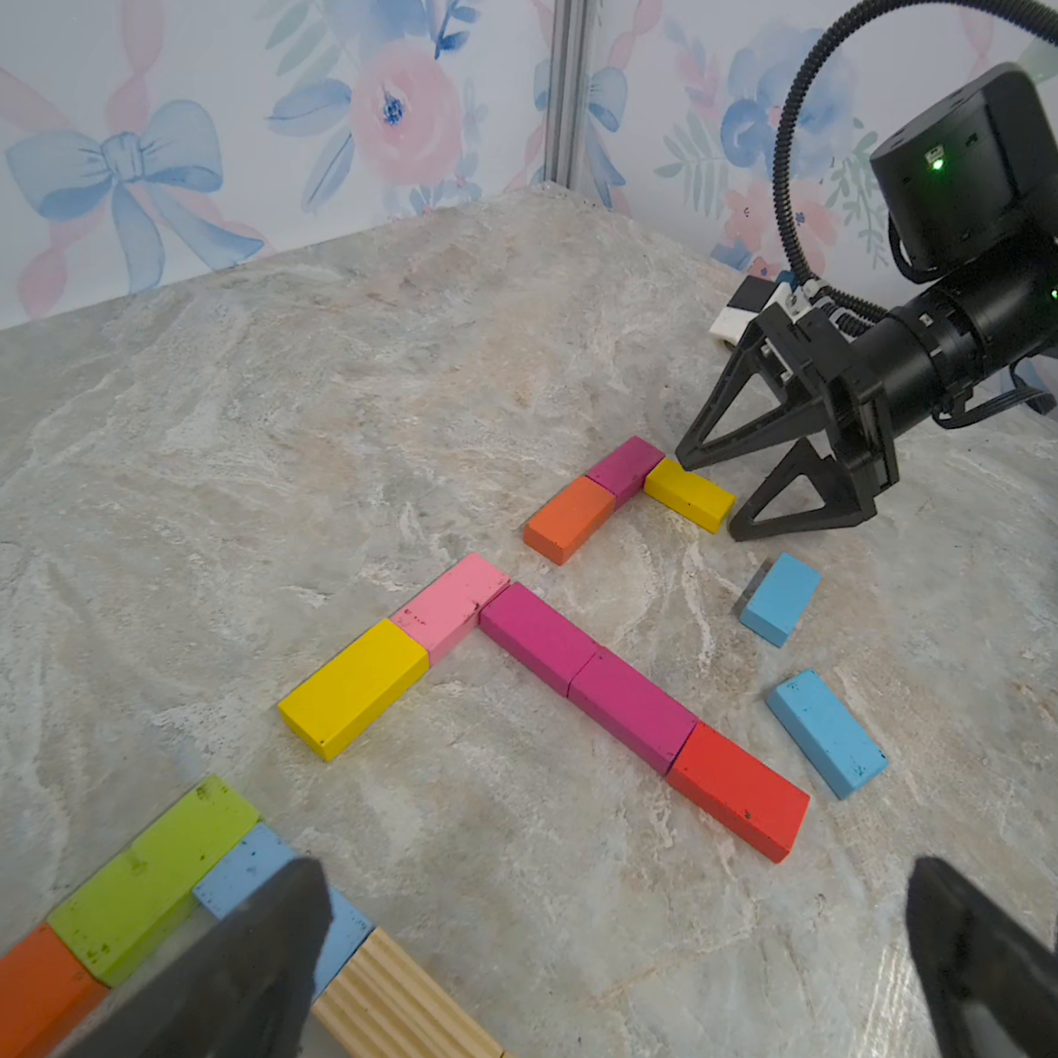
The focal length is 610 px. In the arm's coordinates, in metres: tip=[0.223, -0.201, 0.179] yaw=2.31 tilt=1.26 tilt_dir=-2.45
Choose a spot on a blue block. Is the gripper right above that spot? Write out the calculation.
Blue block: at (803, 701)
Spot straight below the gripper: (548, 1052)
Error right in the picture ≈ 0.120 m
Error up in the picture ≈ 0.134 m
Picture right, in the arm's axes = (cos(yaw), sin(yaw)) = (cos(2.31), sin(2.31)) = (-0.674, 0.739)
Picture up, in the arm's axes = (-sin(yaw), cos(yaw)) = (-0.739, -0.674)
Move = error right · picture right + error up · picture up = 0.120 · (-0.674, 0.739) + 0.134 · (-0.739, -0.674) = (-0.180, -0.002) m
Target = tip + move = (0.223, -0.201) + (-0.180, -0.002) = (0.043, -0.203) m
Distance to move = √((-0.180)² + (-0.002)²) = 0.180 m
Lined up (within 0.02 m)? 0.180 ≥ 0.02, so no
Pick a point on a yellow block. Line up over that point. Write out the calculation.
Yellow block: at (334, 705)
Spot straight below the gripper: (548, 1052)
Error right in the picture ≈ -0.106 m
Error up in the picture ≈ 0.110 m
Picture right, in the arm's axes = (cos(yaw), sin(yaw)) = (cos(2.31), sin(2.31)) = (-0.674, 0.739)
Picture up, in the arm's axes = (-sin(yaw), cos(yaw)) = (-0.739, -0.674)
Move = error right · picture right + error up · picture up = -0.106 · (-0.674, 0.739) + 0.110 · (-0.739, -0.674) = (-0.010, -0.152) m
Target = tip + move = (0.223, -0.201) + (-0.010, -0.152) = (0.213, -0.353) m
Distance to move = √((-0.010)² + (-0.152)²) = 0.152 m
Lined up before the move (within 0.02 m)? 0.152 ≥ 0.02, so no
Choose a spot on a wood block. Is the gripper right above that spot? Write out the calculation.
Wood block: at (32, 995)
Spot straight below the gripper: (548, 1052)
Error right in the picture ≈ -0.167 m
Error up in the picture ≈ 0.009 m
Picture right, in the arm's axes = (cos(yaw), sin(yaw)) = (cos(2.31), sin(2.31)) = (-0.674, 0.739)
Picture up, in the arm's axes = (-sin(yaw), cos(yaw)) = (-0.739, -0.674)
Move = error right · picture right + error up · picture up = -0.167 · (-0.674, 0.739) + 0.009 · (-0.739, -0.674) = (0.106, -0.129) m
Target = tip + move = (0.223, -0.201) + (0.106, -0.129) = (0.329, -0.330) m
Distance to move = √(0.106² + (-0.129)²) = 0.167 m
Lined up (within 0.02 m)? 0.167 ≥ 0.02, so no
